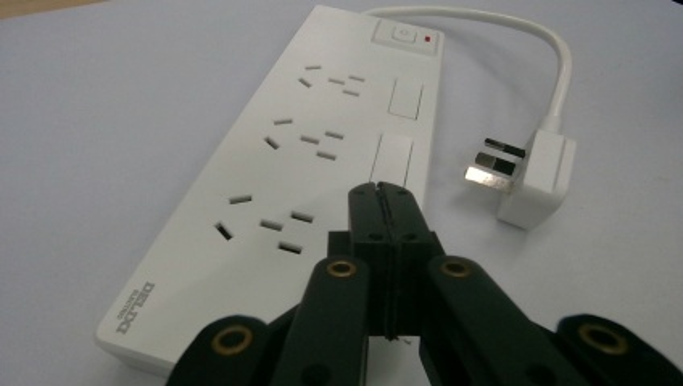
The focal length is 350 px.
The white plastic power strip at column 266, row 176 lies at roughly 13.3cm from the camera.
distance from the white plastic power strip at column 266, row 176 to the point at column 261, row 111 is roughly 3.7cm
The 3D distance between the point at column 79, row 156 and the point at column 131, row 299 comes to 9.8cm.
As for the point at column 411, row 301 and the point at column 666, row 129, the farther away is the point at column 666, row 129.
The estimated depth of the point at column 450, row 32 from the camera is 26.5cm.
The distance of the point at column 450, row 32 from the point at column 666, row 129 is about 15.3cm.
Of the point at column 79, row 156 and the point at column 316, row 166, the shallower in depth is the point at column 316, row 166.
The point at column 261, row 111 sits 15.4cm from the camera.
